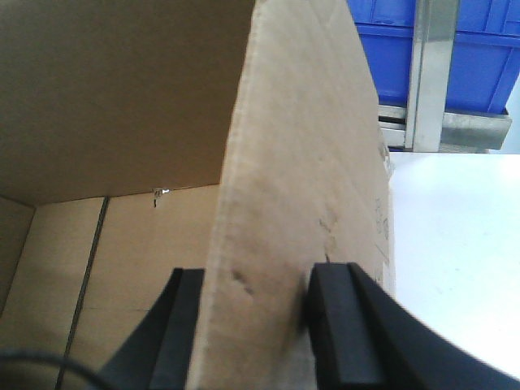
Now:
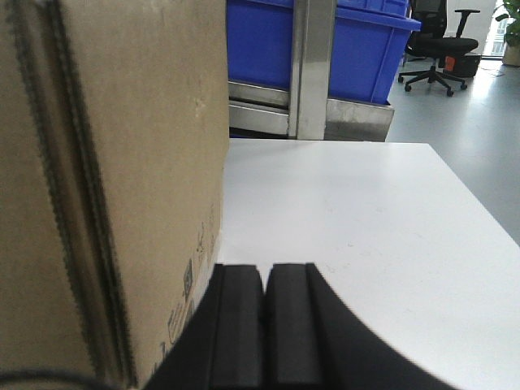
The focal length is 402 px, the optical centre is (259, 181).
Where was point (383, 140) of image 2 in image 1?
[499, 147]
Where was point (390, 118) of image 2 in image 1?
[507, 127]
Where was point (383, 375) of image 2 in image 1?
on the gripper
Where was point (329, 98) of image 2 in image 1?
[445, 112]
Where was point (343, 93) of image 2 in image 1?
[459, 103]
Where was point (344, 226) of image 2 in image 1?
[453, 247]
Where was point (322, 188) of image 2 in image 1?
[434, 207]
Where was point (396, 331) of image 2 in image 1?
[487, 343]
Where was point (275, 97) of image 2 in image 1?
[392, 112]
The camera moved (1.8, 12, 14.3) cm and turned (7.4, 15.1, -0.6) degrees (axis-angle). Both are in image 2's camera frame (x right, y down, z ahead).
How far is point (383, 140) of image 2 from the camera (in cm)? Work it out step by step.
Same point in image 1: (499, 147)
Lens distortion: small
With the camera's turn undone = (499, 147) rotated by (-7.4, -15.1, 0.6) degrees = (372, 202)
Parallax in y = 202 - 140 = 62 px
Pixels from centre = 202 - 181 = 21 px
Depth = (focal length * move down - pixels from centre * move ahead) / parallax = (402 * 12 - 21 * 14.3) / 62 = (4824 - 300.3) / 62 = 4523.7 / 62 = 73.0 cm
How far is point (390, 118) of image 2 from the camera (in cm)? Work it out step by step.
Same point in image 1: (507, 127)
Lens distortion: small
With the camera's turn undone = (507, 127) rotated by (-7.4, -15.1, 0.6) degrees = (377, 184)
Parallax in y = 184 - 118 = 66 px
Pixels from centre = 184 - 181 = 3 px
Depth = (focal length * move down - pixels from centre * move ahead) / parallax = (402 * 12 - 3 * 14.3) / 66 = (4824 - 42.9) / 66 = 4781.1 / 66 = 72.4 cm
